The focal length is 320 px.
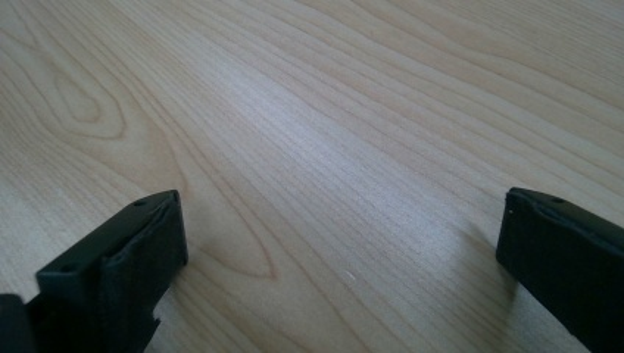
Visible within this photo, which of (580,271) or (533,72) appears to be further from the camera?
(533,72)

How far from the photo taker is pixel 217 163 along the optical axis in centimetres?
10.8

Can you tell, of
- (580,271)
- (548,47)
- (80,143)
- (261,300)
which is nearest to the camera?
(580,271)

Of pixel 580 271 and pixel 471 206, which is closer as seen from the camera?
pixel 580 271

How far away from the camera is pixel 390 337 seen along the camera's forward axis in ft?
0.277

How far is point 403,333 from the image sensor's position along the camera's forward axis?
85mm

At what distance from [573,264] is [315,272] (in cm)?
6.0

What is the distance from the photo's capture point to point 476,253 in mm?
95

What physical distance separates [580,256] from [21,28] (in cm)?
21.0

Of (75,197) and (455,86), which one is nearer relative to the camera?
(75,197)

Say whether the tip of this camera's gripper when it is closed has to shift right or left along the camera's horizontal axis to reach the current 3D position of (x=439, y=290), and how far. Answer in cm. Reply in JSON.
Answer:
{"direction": "right", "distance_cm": 2.7}

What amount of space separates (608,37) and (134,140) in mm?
199

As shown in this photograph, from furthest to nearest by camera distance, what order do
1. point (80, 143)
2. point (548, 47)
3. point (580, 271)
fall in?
point (548, 47) → point (80, 143) → point (580, 271)

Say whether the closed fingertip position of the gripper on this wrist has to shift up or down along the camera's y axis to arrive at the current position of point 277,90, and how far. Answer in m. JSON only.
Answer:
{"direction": "up", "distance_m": 0.042}

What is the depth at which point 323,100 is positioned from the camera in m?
0.120

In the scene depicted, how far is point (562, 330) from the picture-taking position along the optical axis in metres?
0.086

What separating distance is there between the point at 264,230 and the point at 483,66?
109mm

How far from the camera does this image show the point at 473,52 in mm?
133

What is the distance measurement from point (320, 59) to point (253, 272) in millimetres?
87

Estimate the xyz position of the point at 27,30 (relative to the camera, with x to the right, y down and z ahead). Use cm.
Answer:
(-12.2, -6.4, 13.7)

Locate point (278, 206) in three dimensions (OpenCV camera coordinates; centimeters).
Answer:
(-1.0, 0.9, 10.1)

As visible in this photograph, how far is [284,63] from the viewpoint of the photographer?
0.129 m

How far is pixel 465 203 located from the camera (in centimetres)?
10.2

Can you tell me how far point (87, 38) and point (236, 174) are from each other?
0.096 meters

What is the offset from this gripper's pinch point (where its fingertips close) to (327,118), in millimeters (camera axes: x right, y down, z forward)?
(-3, -30, 4)

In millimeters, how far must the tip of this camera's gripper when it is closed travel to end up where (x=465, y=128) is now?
54

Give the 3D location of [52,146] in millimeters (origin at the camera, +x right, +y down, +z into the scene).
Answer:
(-90, -11, 110)
